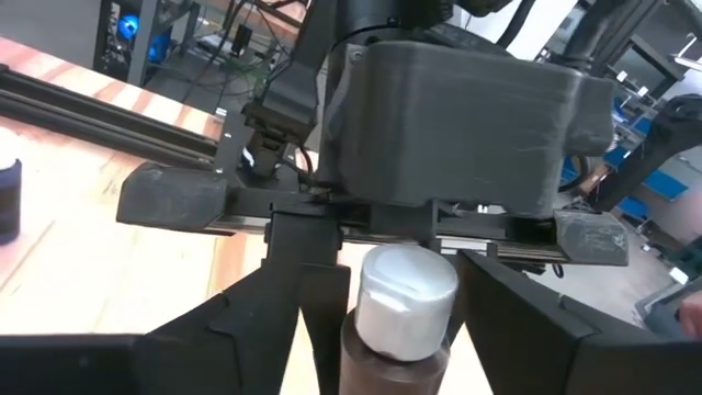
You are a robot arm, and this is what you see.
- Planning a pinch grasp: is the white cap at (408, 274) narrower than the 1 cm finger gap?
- No
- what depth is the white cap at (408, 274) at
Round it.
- 9 cm
